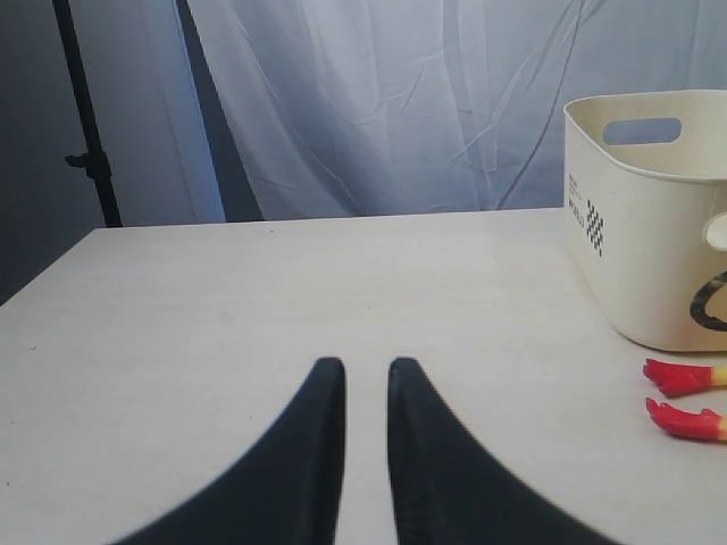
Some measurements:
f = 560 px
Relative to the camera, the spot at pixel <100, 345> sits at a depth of 19.5 in.
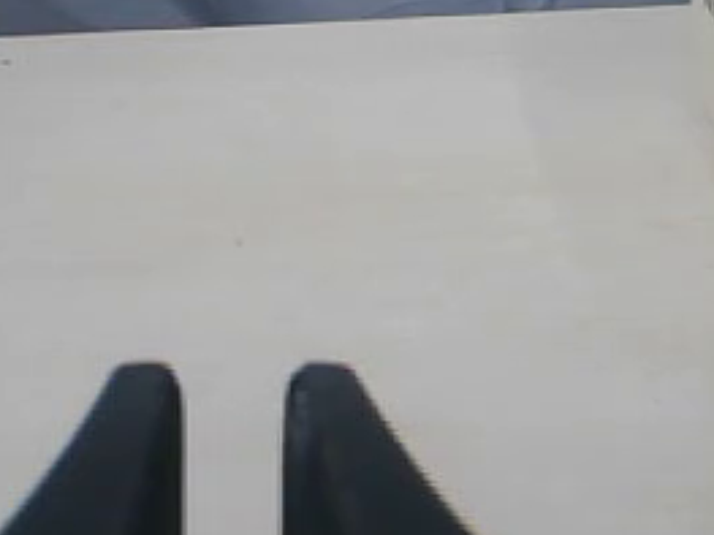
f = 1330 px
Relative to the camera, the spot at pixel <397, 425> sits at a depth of 16.8 in.
